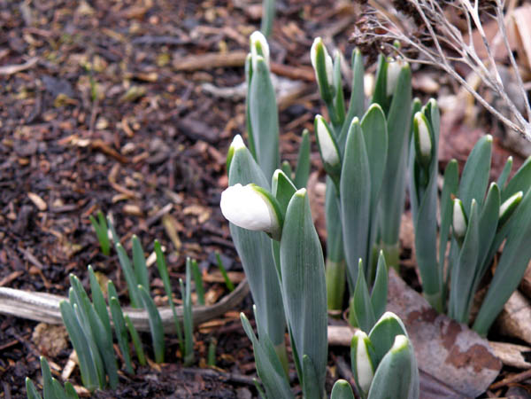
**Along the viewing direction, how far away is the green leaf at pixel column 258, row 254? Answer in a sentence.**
The distance between the lens and the green leaf at pixel column 258, row 254 is 32.7 centimeters.

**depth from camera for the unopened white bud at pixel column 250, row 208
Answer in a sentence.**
The unopened white bud at pixel column 250, row 208 has a depth from the camera of 27.2 centimeters.

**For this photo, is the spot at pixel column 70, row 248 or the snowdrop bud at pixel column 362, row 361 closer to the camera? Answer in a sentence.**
Of the two, the spot at pixel column 70, row 248 and the snowdrop bud at pixel column 362, row 361, the one nearest the camera is the snowdrop bud at pixel column 362, row 361.

